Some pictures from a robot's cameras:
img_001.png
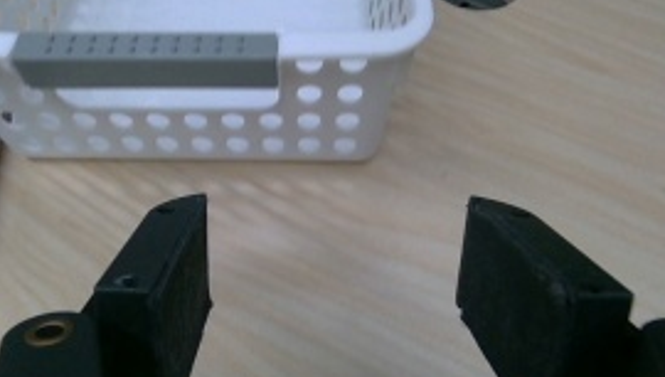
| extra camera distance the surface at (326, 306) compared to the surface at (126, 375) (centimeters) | 12.0 |
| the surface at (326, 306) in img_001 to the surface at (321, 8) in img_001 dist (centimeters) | 16.0 |
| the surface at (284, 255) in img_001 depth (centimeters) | 20.0 |
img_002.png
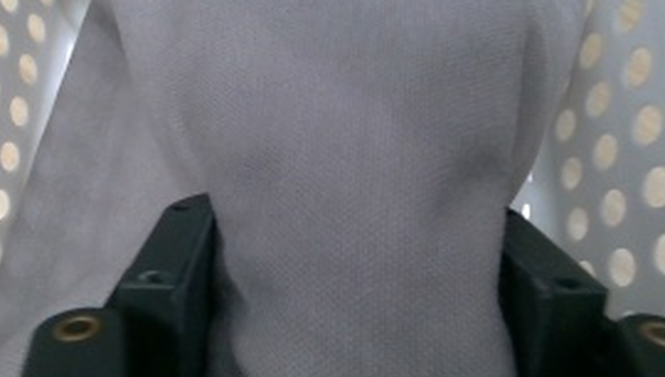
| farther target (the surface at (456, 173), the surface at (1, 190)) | surface at (1, 190) |
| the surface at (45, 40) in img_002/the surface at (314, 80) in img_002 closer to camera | surface at (314, 80) in img_002 |
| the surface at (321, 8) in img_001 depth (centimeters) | 27.7 |
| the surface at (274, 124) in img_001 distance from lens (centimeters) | 19.5 |
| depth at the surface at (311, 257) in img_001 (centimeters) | 20.1 |
